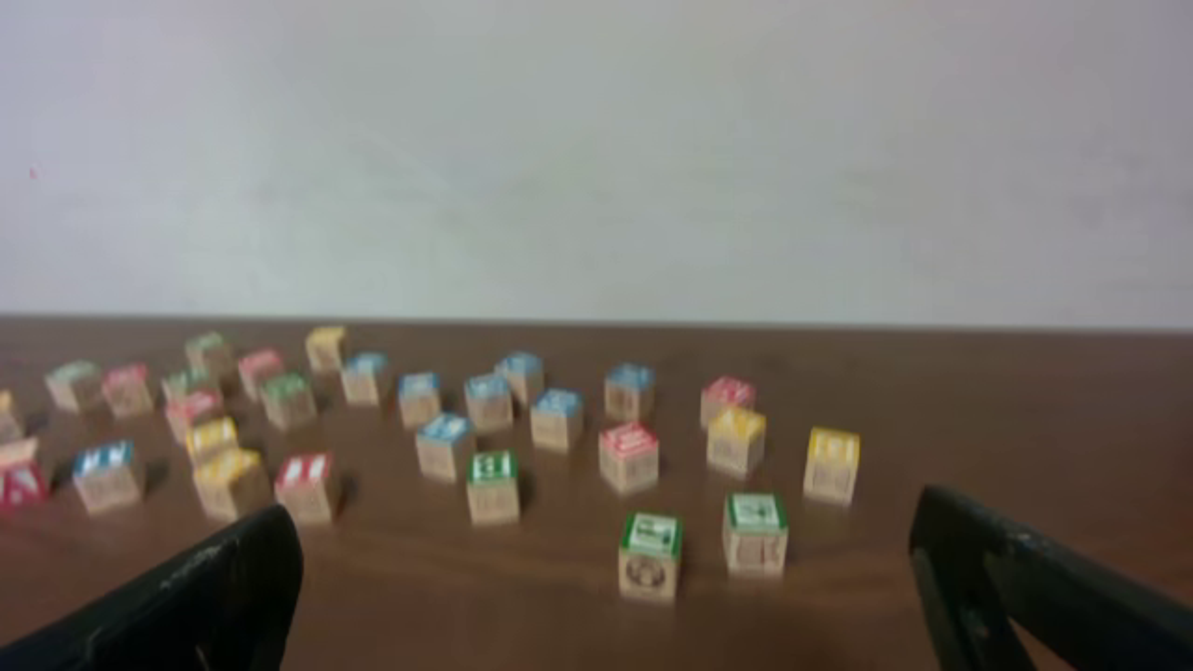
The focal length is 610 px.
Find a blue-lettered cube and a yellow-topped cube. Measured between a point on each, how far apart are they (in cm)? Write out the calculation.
Blue-lettered cube: pixel (109, 474), depth ≈ 39.4 cm
Yellow-topped cube: pixel (834, 446), depth ≈ 38.5 cm
Difference across the image ≈ 47.3 cm
Depth difference = 39.4 - 38.5 = 0.9 cm
Total distance = √(difference across the image² + depth difference²) = √(47.3² + 0.9²) = 47.3 cm
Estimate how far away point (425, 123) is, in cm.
58.4
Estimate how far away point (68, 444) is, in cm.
47.3
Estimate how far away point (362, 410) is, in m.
0.50
